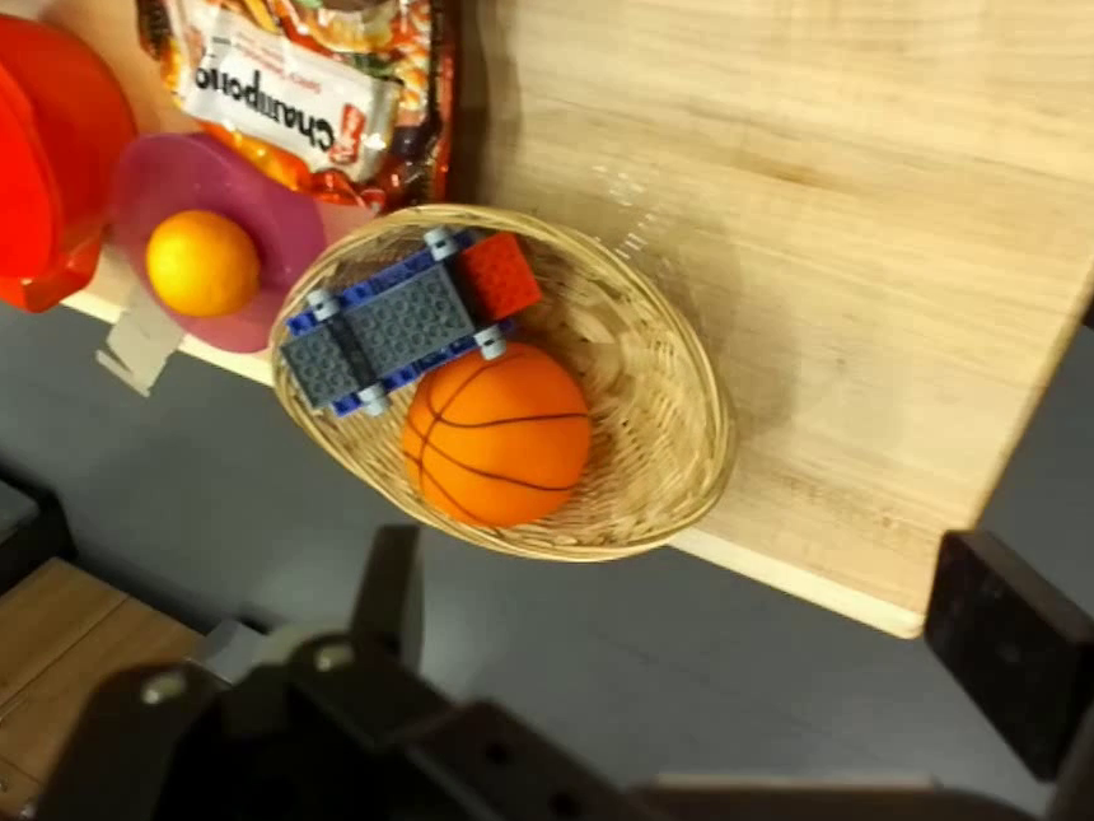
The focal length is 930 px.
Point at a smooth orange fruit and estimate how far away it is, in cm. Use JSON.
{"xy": [200, 262], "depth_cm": 47.6}
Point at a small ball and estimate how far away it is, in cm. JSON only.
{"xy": [499, 433], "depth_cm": 39.5}
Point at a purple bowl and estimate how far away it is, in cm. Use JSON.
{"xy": [283, 224], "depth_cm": 46.9}
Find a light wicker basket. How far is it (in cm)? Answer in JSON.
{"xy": [645, 419], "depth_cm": 43.3}
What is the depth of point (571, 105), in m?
0.39
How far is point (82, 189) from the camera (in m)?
0.49
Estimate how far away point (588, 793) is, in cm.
8.4
